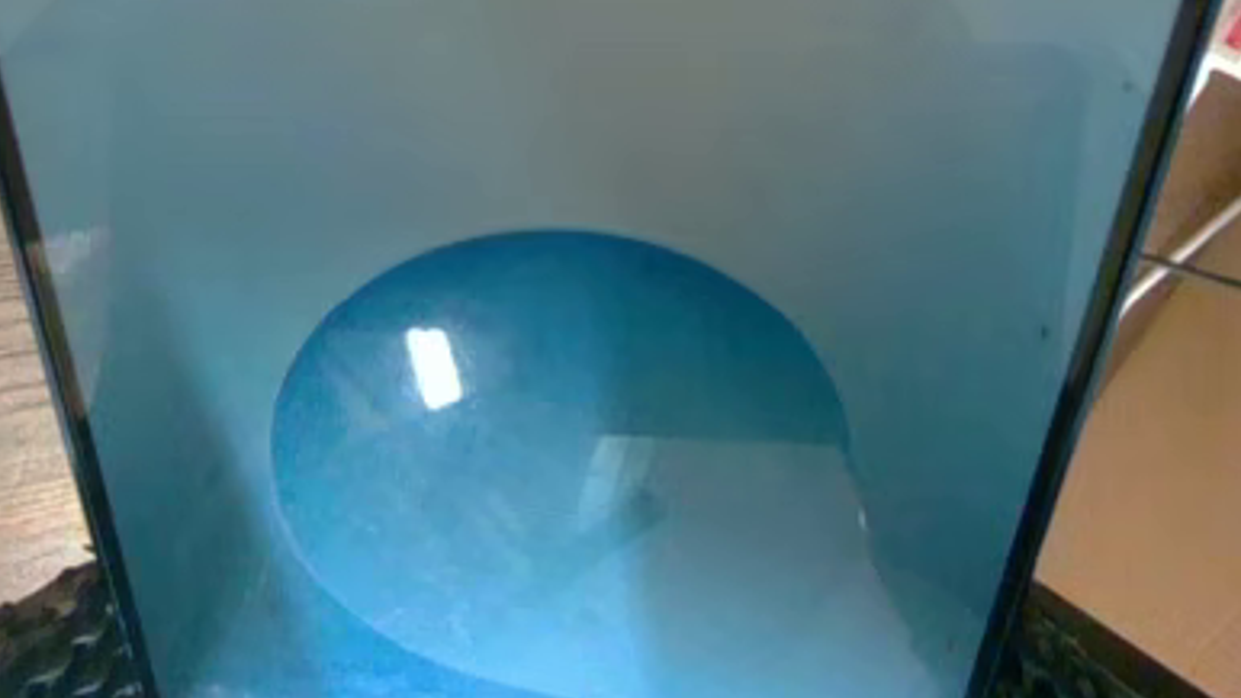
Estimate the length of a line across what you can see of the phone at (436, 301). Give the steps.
True span ≈ 6.9 cm
Edges: (30, 293), (1113, 316)
Span in pixels = √((1113 - 30)² + (316 - 293)²) = 1083 px
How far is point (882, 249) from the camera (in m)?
0.064
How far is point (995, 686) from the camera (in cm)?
8.4
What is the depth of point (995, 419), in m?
0.071
